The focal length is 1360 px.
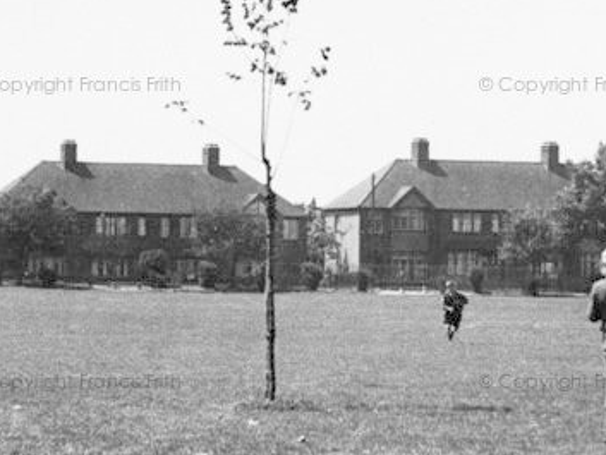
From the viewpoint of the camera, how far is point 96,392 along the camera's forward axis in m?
17.4

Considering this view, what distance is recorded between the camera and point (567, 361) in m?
24.5

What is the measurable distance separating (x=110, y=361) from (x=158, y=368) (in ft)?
6.10

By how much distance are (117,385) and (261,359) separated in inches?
244

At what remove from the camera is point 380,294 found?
75.6 metres

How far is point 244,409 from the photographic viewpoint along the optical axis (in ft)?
50.2

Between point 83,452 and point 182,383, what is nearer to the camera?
point 83,452

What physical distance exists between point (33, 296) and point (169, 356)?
37.6 m

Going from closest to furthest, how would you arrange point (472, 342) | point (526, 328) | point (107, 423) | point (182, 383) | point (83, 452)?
1. point (83, 452)
2. point (107, 423)
3. point (182, 383)
4. point (472, 342)
5. point (526, 328)

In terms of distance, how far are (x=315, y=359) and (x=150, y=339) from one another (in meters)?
6.90

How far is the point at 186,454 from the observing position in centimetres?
1153

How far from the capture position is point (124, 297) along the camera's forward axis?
61.8m

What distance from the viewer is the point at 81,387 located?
1806 centimetres

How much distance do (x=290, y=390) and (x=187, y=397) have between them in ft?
5.71

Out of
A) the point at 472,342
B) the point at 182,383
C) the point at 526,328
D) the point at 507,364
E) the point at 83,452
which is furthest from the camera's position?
the point at 526,328

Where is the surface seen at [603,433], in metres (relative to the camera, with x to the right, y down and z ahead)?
(2.97, 2.04, 13.34)

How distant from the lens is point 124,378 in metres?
19.7

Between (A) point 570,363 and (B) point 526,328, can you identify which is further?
(B) point 526,328

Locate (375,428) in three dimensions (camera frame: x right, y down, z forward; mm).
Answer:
(718, 2000, 13505)

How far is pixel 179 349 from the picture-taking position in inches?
1057

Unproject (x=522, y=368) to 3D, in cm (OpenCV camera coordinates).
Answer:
(368, 236, 2263)

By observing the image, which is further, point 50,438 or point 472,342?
point 472,342

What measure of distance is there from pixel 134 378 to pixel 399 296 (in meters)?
53.2
